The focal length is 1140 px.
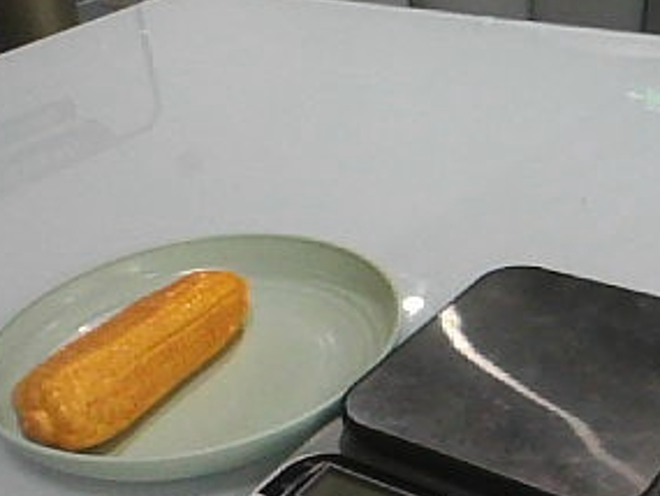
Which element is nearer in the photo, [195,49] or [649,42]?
[649,42]

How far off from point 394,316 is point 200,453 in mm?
125

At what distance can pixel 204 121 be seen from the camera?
2.912 feet

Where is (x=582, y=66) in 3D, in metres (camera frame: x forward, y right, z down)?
(0.898, 0.200, -0.144)

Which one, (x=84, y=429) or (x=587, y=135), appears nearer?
(x=84, y=429)

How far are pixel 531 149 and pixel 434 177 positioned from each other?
7.3 cm

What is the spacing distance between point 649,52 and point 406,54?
0.666 feet

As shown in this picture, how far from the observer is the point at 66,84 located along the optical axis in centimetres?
100.2

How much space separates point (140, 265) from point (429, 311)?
159mm

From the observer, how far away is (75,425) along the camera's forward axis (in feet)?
1.609

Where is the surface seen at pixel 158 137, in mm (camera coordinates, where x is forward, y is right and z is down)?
(869, -126, -81)

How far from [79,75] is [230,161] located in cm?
27.3

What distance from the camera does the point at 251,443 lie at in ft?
1.510

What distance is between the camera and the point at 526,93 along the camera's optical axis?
856 mm

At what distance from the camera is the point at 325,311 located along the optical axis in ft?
1.919

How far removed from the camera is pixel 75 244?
71.9 centimetres

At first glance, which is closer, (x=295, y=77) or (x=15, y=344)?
(x=15, y=344)

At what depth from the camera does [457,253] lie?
64.4 cm

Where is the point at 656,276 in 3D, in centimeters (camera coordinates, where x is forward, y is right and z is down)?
(59.1, 17.3, 1.5)

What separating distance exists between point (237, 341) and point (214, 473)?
9.6 cm

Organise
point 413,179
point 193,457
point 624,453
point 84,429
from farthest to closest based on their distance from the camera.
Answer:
1. point 413,179
2. point 84,429
3. point 193,457
4. point 624,453

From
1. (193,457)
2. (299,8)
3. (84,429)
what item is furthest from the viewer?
(299,8)

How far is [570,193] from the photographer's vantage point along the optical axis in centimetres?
69.5
